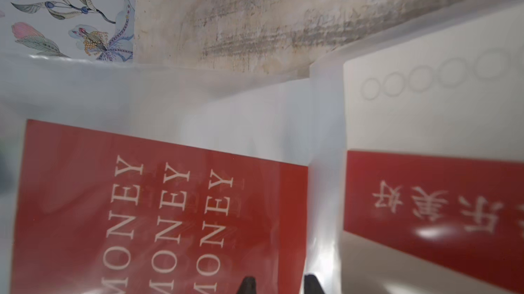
In the end effector frame, the vertical misalignment between the approach axis and the red card at pixel (x=521, y=225) is 4.9 centimeters up.
The side of the gripper that the red card at pixel (x=521, y=225) is on is the right.
